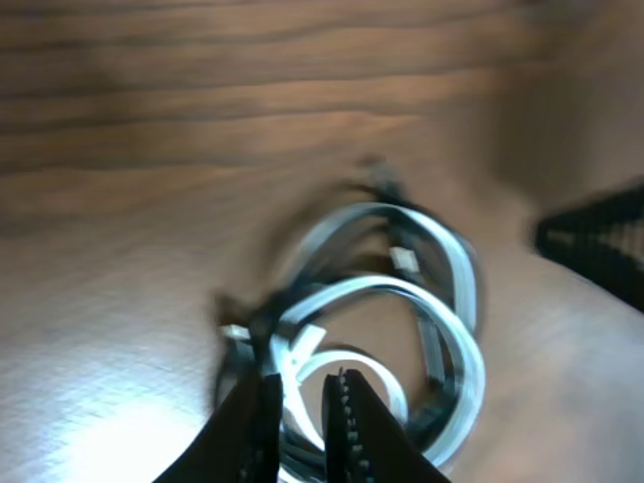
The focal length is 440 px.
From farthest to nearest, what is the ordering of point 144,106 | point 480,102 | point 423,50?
1. point 480,102
2. point 423,50
3. point 144,106

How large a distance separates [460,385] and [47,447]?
0.639 feet

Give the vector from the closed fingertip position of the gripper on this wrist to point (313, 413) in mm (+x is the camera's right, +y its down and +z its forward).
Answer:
(1, 48, 112)

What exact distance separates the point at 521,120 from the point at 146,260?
23.7cm

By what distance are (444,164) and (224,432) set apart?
0.691 feet

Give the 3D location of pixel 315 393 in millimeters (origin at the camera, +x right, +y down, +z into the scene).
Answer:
(-3, 72, 207)

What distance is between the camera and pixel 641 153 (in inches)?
13.70

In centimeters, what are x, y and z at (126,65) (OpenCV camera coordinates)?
(-7.5, -6.8, 16.4)

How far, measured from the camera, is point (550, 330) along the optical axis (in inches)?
11.64

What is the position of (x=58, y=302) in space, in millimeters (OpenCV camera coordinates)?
(-96, 22, 154)

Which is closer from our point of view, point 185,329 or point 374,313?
point 185,329

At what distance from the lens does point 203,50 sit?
0.178 m

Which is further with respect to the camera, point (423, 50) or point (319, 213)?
point (423, 50)

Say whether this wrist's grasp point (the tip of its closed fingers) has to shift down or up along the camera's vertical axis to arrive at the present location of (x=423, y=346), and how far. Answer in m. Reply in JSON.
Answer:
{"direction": "down", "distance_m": 0.024}

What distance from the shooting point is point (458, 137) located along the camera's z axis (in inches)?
9.85

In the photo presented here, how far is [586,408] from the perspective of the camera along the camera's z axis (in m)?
0.319

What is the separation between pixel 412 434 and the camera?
0.775 feet

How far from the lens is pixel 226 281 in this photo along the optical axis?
185 mm

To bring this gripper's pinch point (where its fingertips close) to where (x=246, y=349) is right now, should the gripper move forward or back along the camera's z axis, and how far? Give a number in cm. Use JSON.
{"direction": "forward", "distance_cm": 9.5}

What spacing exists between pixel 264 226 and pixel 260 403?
0.387ft

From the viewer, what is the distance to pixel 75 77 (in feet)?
0.510

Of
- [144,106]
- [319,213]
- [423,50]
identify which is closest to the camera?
[144,106]

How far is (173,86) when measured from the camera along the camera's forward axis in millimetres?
173

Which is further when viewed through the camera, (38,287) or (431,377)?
(431,377)

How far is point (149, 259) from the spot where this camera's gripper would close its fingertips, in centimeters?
10.1

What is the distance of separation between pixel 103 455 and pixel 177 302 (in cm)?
6.4

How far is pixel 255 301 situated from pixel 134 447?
75 millimetres
